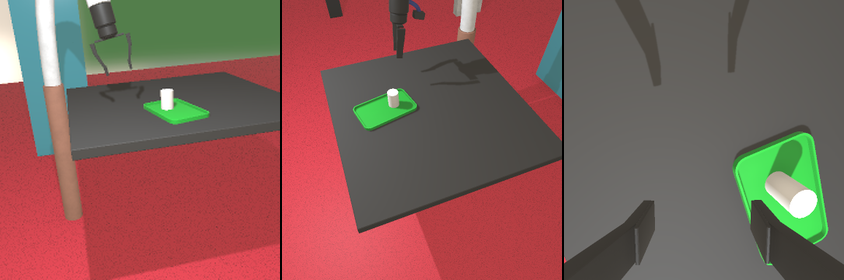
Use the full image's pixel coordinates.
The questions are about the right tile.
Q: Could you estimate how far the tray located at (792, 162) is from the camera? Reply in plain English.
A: From the viewpoint of this photo, the tray located at (792, 162) is 285 mm away.
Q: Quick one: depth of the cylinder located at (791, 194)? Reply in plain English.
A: Measured from the camera, the cylinder located at (791, 194) is 229 mm away.
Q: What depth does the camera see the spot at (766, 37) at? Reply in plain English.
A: The spot at (766, 37) is at a depth of 234 mm.
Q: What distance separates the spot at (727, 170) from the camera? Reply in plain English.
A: The spot at (727, 170) sits 267 mm from the camera.
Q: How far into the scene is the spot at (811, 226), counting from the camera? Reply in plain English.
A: The spot at (811, 226) has a depth from the camera of 326 mm.
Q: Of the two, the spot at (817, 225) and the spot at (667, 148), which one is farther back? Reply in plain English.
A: Of the spot at (817, 225) and the spot at (667, 148), the camera is farther from the spot at (817, 225).
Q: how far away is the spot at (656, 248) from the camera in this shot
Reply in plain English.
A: The estimated depth of the spot at (656, 248) from the camera is 273 mm.
